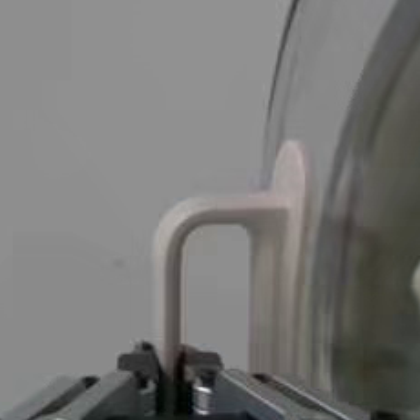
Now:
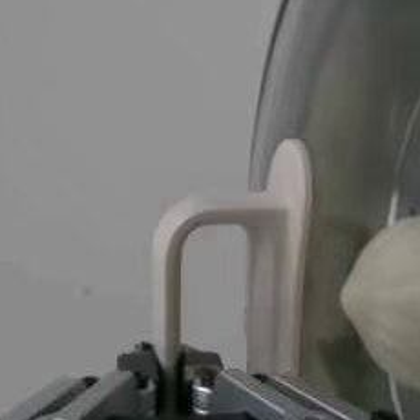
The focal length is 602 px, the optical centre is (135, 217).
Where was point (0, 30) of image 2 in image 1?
out of view
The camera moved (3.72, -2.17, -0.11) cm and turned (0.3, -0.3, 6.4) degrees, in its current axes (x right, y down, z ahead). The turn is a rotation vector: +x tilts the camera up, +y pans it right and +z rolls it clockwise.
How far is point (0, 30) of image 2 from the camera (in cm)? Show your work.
Match in image 1: out of view, so can't triangulate
Estimated depth ≈ 49.1 cm
